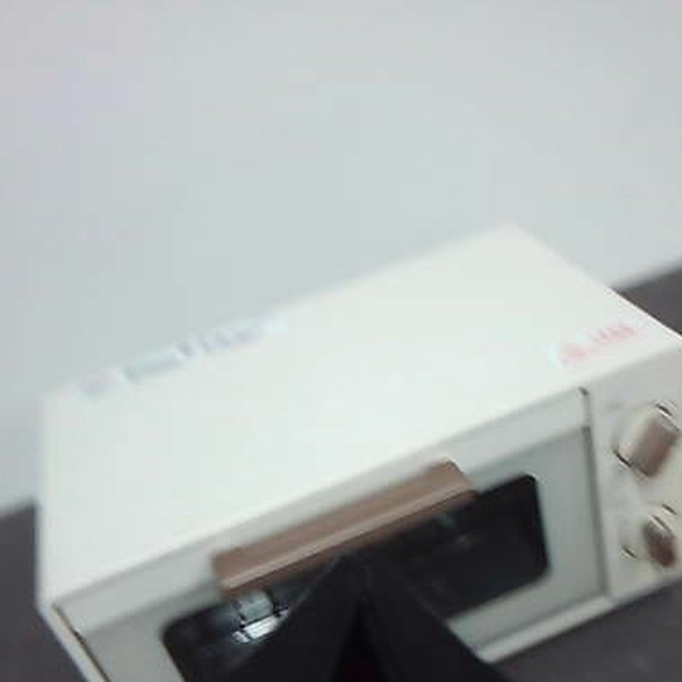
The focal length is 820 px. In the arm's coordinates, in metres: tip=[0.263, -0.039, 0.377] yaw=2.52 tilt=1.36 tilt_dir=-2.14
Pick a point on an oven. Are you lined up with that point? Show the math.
Oven: at (310, 396)
Spot straight below the gripper: below the image
Offset right in the image ~ -0.065 m
Offset up in the image ~ 0.319 m
Image right, in the arm's axes = (cos(yaw), sin(yaw)) = (cos(2.52), sin(2.52)) = (-0.813, 0.582)
Image up, in the arm's axes = (-sin(yaw), cos(yaw)) = (-0.582, -0.813)
Move = offset right * image right + offset up * image up = -0.065 * (-0.813, 0.582) + 0.319 * (-0.582, -0.813) = (-0.133, -0.297) m
Target = tip + move = (0.263, -0.039) + (-0.133, -0.297) = (0.130, -0.336) m
Distance to move = sqrt((-0.133)**2 + (-0.297)**2) = 0.325 m
Lined up (within 0.02 m)? 0.325 >= 0.02, so no
